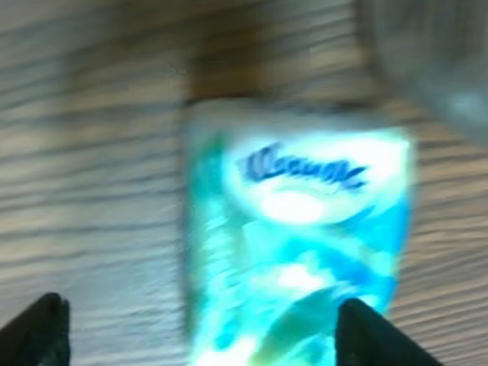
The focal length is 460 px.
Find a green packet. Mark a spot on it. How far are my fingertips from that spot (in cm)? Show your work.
Where the fingertips would meet: at (214, 320), depth ≈ 9.5 cm
Green packet: at (299, 168), depth ≈ 10.5 cm
Ahead = object depth − fingertip depth = 10.5 − 9.5 = 1.0 cm
Right of the fingertips ≈ 1.9 cm
Down from the fingertips ≈ -3.1 cm
Straight-line distance = √(ahead² + right² + down²) = √(1.0² + 1.9² + (-3.1)²) = 3.8 cm
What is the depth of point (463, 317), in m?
0.16
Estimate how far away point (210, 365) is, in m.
0.12
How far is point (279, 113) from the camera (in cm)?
11.3
